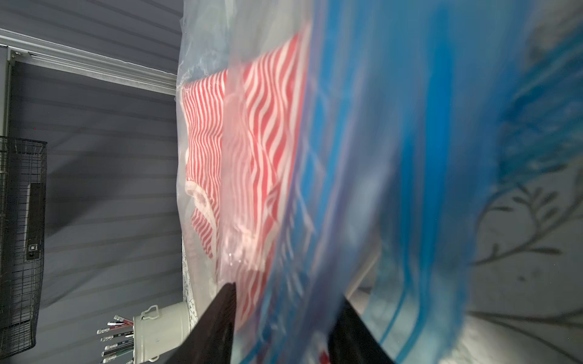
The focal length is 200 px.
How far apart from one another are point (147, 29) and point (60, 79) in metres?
0.28

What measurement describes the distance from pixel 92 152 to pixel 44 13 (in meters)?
0.28

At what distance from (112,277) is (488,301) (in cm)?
74.4

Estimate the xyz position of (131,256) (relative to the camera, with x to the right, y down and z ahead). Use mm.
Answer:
(-425, 205, 578)

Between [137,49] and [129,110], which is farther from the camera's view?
[129,110]

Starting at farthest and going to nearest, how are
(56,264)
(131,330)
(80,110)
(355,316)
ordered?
(80,110)
(56,264)
(131,330)
(355,316)

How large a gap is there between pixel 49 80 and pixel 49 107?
0.07 meters

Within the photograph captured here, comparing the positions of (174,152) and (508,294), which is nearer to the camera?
(508,294)

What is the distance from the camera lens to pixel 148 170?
61.8cm

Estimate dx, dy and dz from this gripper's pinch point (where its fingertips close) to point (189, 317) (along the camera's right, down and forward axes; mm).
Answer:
(-231, 270, 411)

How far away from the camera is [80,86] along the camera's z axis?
546 mm

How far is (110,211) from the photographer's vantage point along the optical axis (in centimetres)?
56.0

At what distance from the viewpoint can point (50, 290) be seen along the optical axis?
1.596 ft

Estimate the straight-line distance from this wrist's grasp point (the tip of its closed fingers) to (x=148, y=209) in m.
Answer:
0.65

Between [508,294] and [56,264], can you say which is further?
[56,264]

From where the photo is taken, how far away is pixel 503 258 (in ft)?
0.27

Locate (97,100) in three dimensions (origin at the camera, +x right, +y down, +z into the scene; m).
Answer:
(-0.511, -0.202, 0.564)

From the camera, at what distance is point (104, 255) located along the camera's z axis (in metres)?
0.55

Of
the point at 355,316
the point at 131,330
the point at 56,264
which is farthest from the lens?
the point at 56,264

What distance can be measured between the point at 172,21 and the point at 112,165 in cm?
39.0

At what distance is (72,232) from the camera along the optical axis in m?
0.52

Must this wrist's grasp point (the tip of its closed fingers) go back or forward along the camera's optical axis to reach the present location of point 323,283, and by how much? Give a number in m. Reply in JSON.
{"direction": "forward", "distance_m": 0.021}

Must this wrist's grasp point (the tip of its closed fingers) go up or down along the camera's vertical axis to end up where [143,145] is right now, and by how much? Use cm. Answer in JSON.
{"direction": "up", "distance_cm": 14.4}

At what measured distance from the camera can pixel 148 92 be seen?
25.01 inches

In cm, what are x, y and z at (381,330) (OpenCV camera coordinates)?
(5.6, 8.0, 11.5)

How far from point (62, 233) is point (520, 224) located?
2.535 feet

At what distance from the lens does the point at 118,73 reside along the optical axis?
1.908 feet
